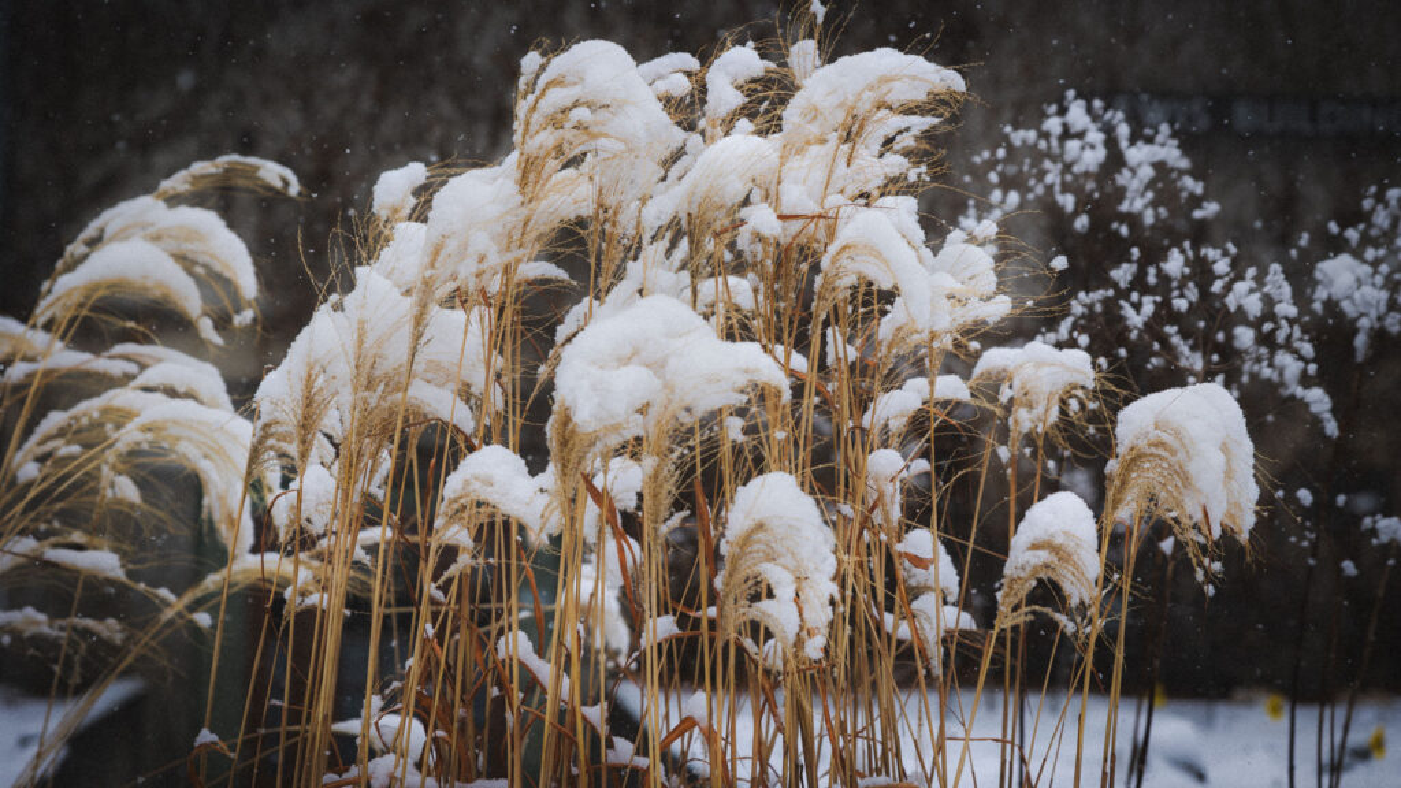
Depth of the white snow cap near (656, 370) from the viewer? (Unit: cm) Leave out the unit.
110.1
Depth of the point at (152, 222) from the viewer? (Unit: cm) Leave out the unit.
146.1
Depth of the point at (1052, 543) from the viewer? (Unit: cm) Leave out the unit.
132.7
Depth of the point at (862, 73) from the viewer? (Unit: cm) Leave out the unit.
121.6
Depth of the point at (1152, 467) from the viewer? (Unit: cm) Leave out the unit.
128.5
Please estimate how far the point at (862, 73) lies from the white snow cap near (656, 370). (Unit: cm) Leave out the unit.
45.7
